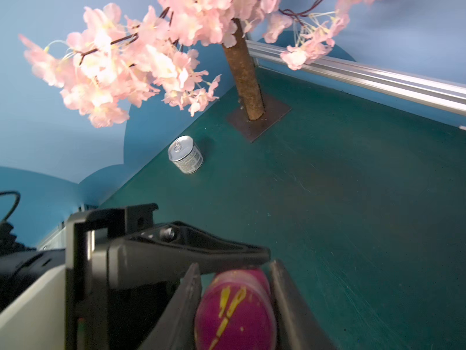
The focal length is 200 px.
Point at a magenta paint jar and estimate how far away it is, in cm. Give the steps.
Location: (235, 312)
Endpoints: (197, 309), (273, 309)
Size in pixels = 273 - 197 = 76 px
True size ~ 2.5 cm
Distance from the camera = focal length * true size / size in pixels = 200 * 2.5 / 76 = 6.6 cm
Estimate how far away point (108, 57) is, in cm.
25.3
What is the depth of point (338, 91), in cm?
51.1
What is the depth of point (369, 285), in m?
0.287
